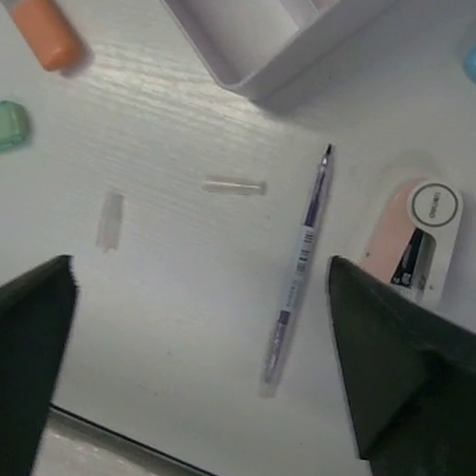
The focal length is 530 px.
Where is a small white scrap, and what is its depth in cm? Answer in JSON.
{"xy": [111, 213], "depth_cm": 31.5}
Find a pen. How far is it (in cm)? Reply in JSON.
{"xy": [293, 293], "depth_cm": 29.3}
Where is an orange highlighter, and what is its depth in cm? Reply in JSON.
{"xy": [55, 43], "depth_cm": 29.8}
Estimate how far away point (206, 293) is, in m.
0.30
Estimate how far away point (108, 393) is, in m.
0.32
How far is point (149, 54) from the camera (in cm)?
30.3
